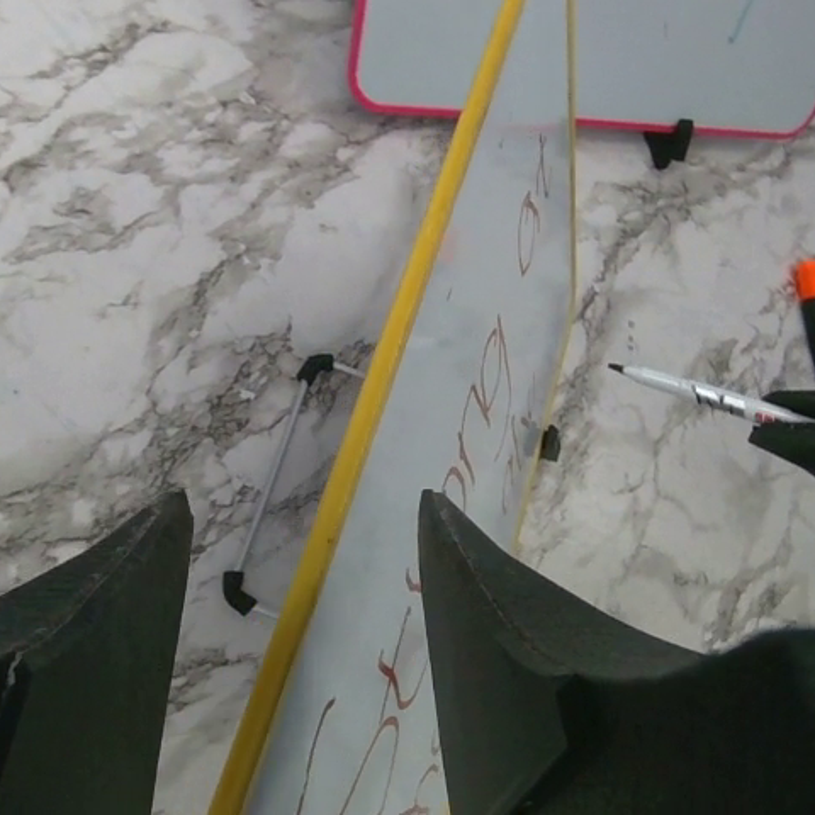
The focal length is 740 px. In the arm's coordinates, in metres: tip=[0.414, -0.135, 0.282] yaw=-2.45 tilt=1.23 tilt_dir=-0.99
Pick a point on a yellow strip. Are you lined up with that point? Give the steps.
Yellow strip: pixel (248, 756)
Spot straight below the gripper: (170, 610)
Offset right in the image: about -0.005 m, ignoring height (the point only appears right of the landing spot because of the viewpoint)
Offset up in the image: about -0.048 m
Image right, in the arm's axes = (cos(yaw), sin(yaw)) = (cos(-2.45), sin(-2.45)) = (-0.770, -0.638)
Image up, in the arm's axes = (-sin(yaw), cos(yaw)) = (0.638, -0.770)
Move = offset right * image right + offset up * image up = -0.005 * (-0.770, -0.638) + (-0.048) * (0.638, -0.770) = (-0.027, 0.040) m
New position = tip + move = (0.414, -0.135) + (-0.027, 0.040) = (0.387, -0.095) m
Distance to move = sqrt((-0.027)^2 + 0.040^2) = 0.048 m
Lined up (within 0.02 m)? 0.048 >= 0.02, so no
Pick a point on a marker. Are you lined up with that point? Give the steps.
Marker: pixel (724, 399)
Spot straight below the gripper: (170, 610)
Offset right in the image: about 0.224 m
Offset up in the image: about 0.084 m
Image right, in the arm's axes = (cos(yaw), sin(yaw)) = (cos(-2.45), sin(-2.45)) = (-0.770, -0.638)
Image up, in the arm's axes = (-sin(yaw), cos(yaw)) = (0.638, -0.770)
Move = offset right * image right + offset up * image up = 0.224 * (-0.770, -0.638) + 0.084 * (0.638, -0.770) = (-0.119, -0.208) m
New position = tip + move = (0.414, -0.135) + (-0.119, -0.208) = (0.295, -0.343) m
Distance to move = sqrt((-0.119)^2 + (-0.208)^2) = 0.240 m
Lined up (within 0.02 m)? 0.240 >= 0.02, so no
